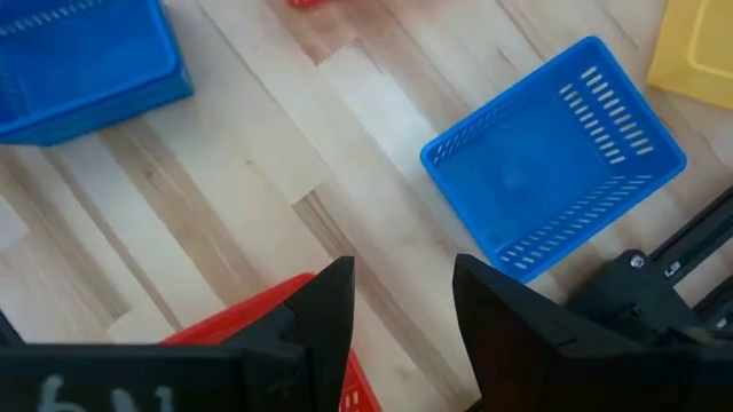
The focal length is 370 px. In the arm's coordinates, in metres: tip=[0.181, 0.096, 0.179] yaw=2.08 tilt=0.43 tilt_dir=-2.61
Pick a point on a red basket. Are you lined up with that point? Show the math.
Red basket: at (225, 324)
Where the gripper would land: (387, 247)
Gap right in the image ~ -0.125 m
Gap up in the image ~ -0.058 m
Image right, in the arm's axes = (cos(yaw), sin(yaw)) = (cos(2.08), sin(2.08)) = (-0.487, 0.873)
Image up, in the arm's axes = (-sin(yaw), cos(yaw)) = (-0.873, -0.487)
Move = gap right * image right + gap up * image up = -0.125 * (-0.487, 0.873) + (-0.058) * (-0.873, -0.487) = (0.112, -0.081) m
Target = tip + move = (0.181, 0.096) + (0.112, -0.081) = (0.293, 0.015) m
Distance to move = sqrt(0.112**2 + (-0.081)**2) = 0.138 m
Lined up (within 0.02 m)? 0.138 >= 0.02, so no
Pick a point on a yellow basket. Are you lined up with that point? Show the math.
Yellow basket: at (691, 70)
Where the gripper would land: (387, 247)
Gap right in the image ~ 0.219 m
Gap up in the image ~ 0.131 m
Image right, in the arm's axes = (cos(yaw), sin(yaw)) = (cos(2.08), sin(2.08)) = (-0.487, 0.873)
Image up, in the arm's axes = (-sin(yaw), cos(yaw)) = (-0.873, -0.487)
Move = gap right * image right + gap up * image up = 0.219 * (-0.487, 0.873) + 0.131 * (-0.873, -0.487) = (-0.221, 0.127) m
Target = tip + move = (0.181, 0.096) + (-0.221, 0.127) = (-0.040, 0.223) m
Distance to move = sqrt((-0.221)**2 + 0.127**2) = 0.255 m
Lined up (within 0.02 m)? 0.255 >= 0.02, so no
